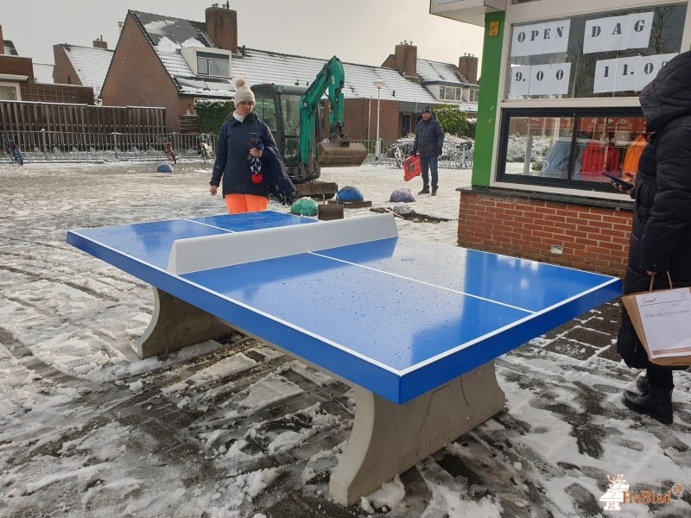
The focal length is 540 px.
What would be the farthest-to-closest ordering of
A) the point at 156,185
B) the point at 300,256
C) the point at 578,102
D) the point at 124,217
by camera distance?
the point at 156,185 → the point at 124,217 → the point at 578,102 → the point at 300,256

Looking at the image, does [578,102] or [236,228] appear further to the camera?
[578,102]

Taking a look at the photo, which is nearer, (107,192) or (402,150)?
(107,192)

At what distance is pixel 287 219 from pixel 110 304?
1906 millimetres

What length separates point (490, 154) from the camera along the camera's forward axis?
6578 millimetres

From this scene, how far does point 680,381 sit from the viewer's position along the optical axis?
3.59 meters

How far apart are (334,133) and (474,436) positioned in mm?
9091

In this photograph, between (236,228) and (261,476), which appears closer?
(261,476)

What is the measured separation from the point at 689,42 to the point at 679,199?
3361mm

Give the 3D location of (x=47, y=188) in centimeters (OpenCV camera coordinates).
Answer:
(-736, -174, 1321)

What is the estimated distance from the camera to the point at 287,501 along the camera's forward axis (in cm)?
239

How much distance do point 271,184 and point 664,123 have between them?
3805 millimetres

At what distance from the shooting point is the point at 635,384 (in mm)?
3508

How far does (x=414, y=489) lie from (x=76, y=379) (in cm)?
231

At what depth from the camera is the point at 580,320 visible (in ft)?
15.5

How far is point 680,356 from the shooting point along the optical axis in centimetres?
269

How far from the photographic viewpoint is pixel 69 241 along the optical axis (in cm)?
378

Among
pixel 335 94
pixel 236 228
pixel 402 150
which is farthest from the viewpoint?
pixel 402 150

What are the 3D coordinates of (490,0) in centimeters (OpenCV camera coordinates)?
(163, -292, 605)

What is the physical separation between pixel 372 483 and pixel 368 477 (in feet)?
0.16

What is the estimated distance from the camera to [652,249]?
280 cm

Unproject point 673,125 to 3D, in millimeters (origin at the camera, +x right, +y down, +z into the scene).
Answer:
(1656, -674, 2707)

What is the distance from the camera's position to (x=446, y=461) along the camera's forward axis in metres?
2.71
